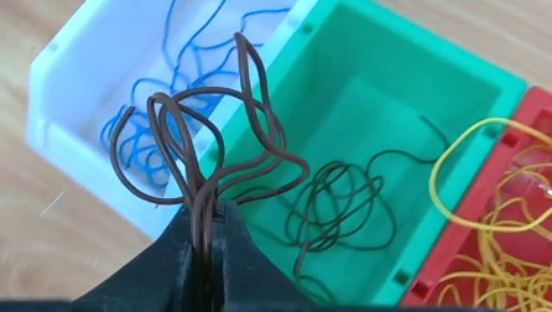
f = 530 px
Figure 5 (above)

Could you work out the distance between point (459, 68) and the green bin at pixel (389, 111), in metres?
0.077 meters
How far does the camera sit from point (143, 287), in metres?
0.083 meters
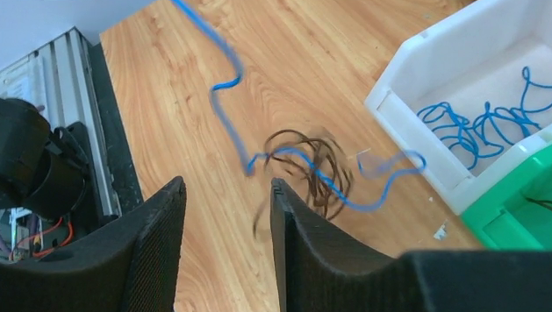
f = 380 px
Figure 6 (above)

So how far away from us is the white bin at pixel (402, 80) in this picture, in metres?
0.321 meters
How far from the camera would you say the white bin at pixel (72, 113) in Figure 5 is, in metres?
0.350 meters
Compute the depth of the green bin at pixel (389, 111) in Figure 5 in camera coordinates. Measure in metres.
0.364 meters
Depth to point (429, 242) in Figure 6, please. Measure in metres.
0.305 meters
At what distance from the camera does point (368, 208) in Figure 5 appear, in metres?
0.347 meters
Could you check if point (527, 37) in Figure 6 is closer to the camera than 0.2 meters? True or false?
false
